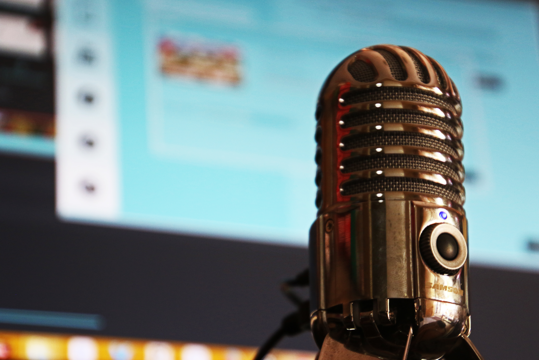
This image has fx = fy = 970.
How far is the volume knob from where the picture was taken, in mm? Answer in JSON.
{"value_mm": 338}
Is the metal ribbed casing near (x=389, y=130) at less than 190mm from the camera? Answer in JSON.
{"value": false}
At what distance from the camera does the point at (x=328, y=230) appear, in mm? Answer in JSON.
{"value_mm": 351}
